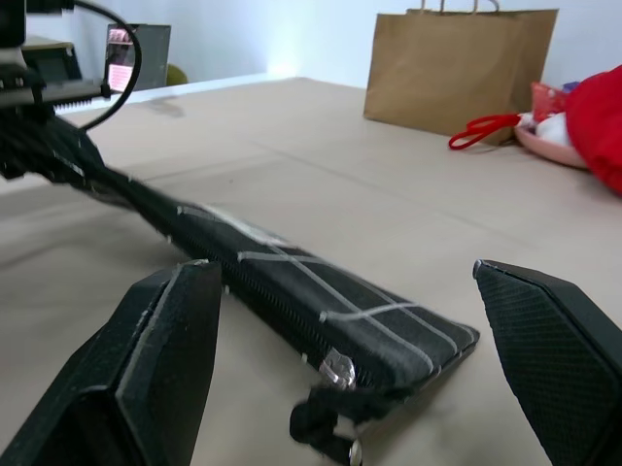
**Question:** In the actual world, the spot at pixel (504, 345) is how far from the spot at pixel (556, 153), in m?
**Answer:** 0.417 m

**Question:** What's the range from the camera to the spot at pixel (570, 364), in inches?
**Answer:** 2.6 in

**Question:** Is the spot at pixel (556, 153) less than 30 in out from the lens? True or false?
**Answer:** True

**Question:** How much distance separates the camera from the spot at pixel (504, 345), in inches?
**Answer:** 3.5 in

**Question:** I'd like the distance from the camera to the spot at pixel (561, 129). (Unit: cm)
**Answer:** 42.4 cm

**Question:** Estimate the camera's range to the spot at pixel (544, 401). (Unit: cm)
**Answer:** 7.2 cm

